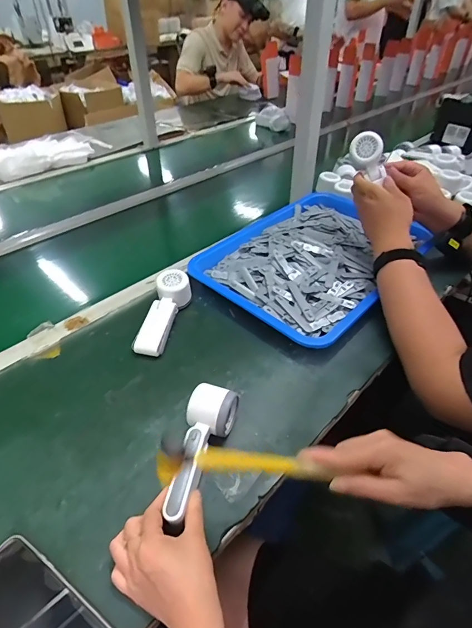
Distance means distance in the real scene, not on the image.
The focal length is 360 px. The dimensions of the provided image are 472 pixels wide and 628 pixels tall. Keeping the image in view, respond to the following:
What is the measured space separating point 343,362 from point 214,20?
2175mm

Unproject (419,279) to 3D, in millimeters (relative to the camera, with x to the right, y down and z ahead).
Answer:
(296, -55, 578)

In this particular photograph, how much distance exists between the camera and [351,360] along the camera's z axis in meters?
0.57

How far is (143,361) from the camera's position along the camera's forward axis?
0.57 metres

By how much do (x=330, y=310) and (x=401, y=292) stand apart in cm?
11.2

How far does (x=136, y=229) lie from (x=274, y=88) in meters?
1.11

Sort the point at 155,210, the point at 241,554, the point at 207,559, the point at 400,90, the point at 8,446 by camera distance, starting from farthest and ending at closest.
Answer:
the point at 400,90, the point at 155,210, the point at 241,554, the point at 8,446, the point at 207,559

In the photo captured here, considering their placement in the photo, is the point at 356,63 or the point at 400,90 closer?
the point at 356,63

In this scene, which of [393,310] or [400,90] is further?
[400,90]

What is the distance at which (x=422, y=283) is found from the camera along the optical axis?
22.73 inches

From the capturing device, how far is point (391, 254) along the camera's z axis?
591mm

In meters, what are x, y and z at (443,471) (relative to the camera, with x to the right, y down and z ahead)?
(0.188, 0.142, 0.325)

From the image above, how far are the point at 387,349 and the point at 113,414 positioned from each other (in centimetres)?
42.8

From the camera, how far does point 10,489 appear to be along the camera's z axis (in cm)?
42.6

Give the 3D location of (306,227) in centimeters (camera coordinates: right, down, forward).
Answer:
(15.9, -19.5, 80.4)

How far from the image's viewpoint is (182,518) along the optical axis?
0.37 m

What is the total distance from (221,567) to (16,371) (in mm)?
419

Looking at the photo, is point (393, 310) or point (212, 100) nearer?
point (393, 310)

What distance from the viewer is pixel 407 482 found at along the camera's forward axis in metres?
0.32

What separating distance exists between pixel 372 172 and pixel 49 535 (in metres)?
0.75

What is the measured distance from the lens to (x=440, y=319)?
0.54 meters

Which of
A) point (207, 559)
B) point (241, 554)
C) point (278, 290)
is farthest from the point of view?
point (278, 290)

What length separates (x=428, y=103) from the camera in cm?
214.5
